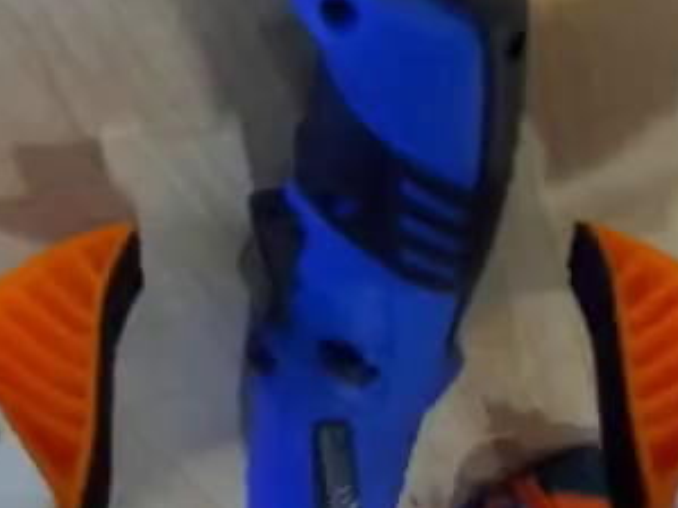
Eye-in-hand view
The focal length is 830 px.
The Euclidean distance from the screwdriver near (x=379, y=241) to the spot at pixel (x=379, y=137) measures 24 millimetres.
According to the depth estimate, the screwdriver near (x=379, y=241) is 182 millimetres from the camera.
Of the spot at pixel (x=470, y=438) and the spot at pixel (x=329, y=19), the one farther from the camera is the spot at pixel (x=470, y=438).
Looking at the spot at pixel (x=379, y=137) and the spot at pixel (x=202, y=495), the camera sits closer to the spot at pixel (x=379, y=137).
